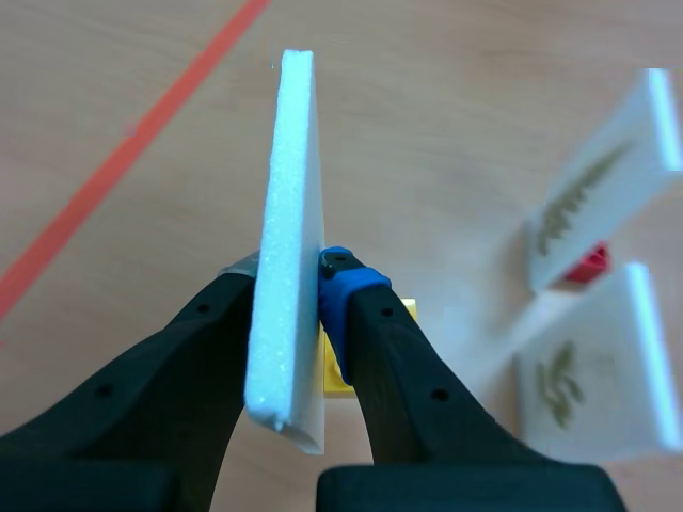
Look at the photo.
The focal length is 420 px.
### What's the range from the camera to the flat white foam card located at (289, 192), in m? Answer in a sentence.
The flat white foam card located at (289, 192) appears at a camera distance of 0.082 m.

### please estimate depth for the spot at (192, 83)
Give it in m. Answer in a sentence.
The range from the camera to the spot at (192, 83) is 0.338 m.

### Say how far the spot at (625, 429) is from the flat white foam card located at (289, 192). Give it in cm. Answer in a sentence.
The actual distance between the spot at (625, 429) and the flat white foam card located at (289, 192) is close to 14.1 cm.

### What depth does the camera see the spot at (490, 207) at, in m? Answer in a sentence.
The spot at (490, 207) appears at a camera distance of 0.288 m.

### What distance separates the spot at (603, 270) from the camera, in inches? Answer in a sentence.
The spot at (603, 270) appears at a camera distance of 9.7 in.

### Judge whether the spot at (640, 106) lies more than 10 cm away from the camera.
Yes.

